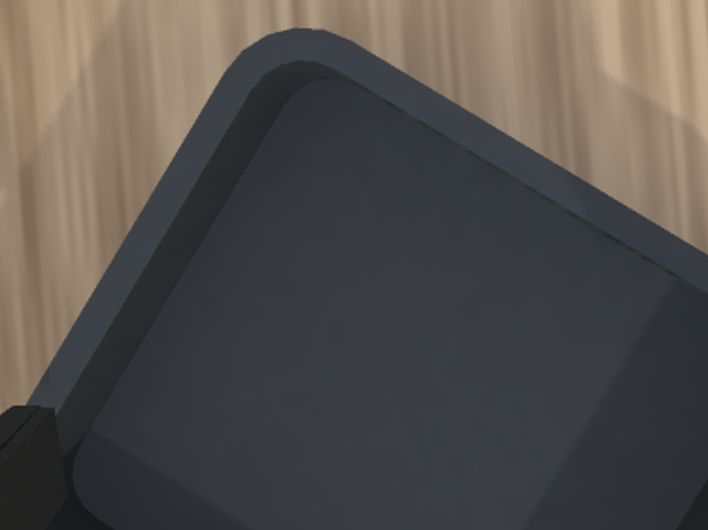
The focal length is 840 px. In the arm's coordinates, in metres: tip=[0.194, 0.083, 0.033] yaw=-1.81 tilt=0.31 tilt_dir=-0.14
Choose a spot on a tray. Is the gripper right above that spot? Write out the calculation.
Tray: at (406, 419)
Where the gripper would land: (420, 400)
Error right in the picture ≈ -0.002 m
Error up in the picture ≈ -0.005 m
Picture right, in the arm's axes = (cos(yaw), sin(yaw)) = (cos(-1.81), sin(-1.81)) = (-0.237, -0.972)
Picture up, in the arm's axes = (-sin(yaw), cos(yaw)) = (0.972, -0.237)
Move = error right × picture right + error up × picture up = -0.002 × (-0.237, -0.972) + (-0.005) × (0.972, -0.237) = (-0.004, 0.003) m
Target = tip + move = (0.194, 0.083) + (-0.004, 0.003) = (0.190, 0.086) m
Length of the move = √((-0.004)² + 0.003²) = 0.005 m
Lined up (within 0.02 m)? 0.005 < 0.02, so yes
